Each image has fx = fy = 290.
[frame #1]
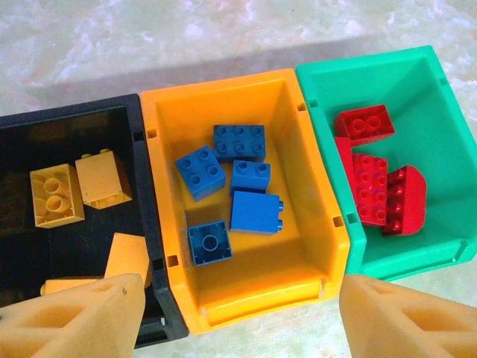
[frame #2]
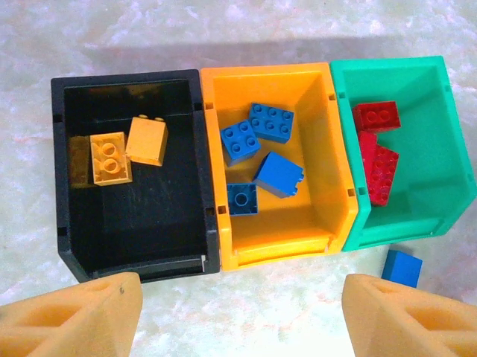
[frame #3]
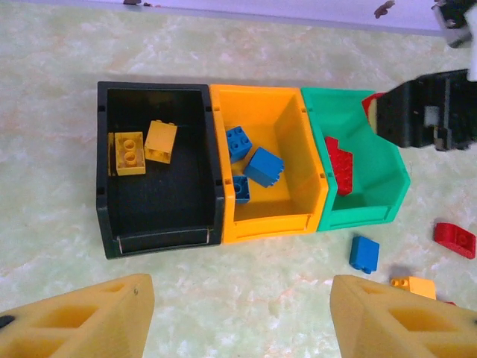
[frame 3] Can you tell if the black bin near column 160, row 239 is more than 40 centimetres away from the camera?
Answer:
no
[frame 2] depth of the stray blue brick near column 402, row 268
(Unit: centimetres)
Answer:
31.6
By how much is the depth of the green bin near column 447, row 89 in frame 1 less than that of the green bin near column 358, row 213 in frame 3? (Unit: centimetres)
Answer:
14.2
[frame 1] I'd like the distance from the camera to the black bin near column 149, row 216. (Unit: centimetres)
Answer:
19.3
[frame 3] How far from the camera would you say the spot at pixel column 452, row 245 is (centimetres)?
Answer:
42.9
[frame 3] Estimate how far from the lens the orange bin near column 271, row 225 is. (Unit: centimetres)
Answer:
34.0
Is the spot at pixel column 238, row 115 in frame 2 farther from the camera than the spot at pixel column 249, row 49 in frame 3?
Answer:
no
